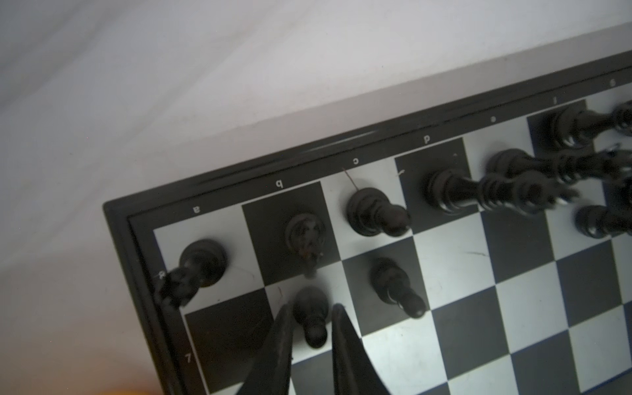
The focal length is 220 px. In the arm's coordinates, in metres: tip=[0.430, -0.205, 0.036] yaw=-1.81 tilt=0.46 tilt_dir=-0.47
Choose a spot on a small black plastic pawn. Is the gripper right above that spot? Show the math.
Small black plastic pawn: at (310, 317)
Spot straight below the gripper: (311, 320)
Offset right in the picture ~ -0.001 m
Offset up in the picture ~ 0.005 m
Picture right, in the arm's axes = (cos(yaw), sin(yaw)) = (cos(-1.81), sin(-1.81)) = (-0.237, -0.972)
Picture up, in the arm's axes = (-sin(yaw), cos(yaw)) = (0.972, -0.237)
Move = offset right * picture right + offset up * picture up = -0.001 * (-0.237, -0.972) + 0.005 * (0.972, -0.237) = (0.005, 0.000) m
Goal = tip + move = (0.430, -0.205) + (0.005, 0.000) = (0.435, -0.205) m
Distance to move = sqrt(0.005**2 + 0.000**2) = 0.005 m
Lined up (within 0.02 m)? 0.005 < 0.02, so yes
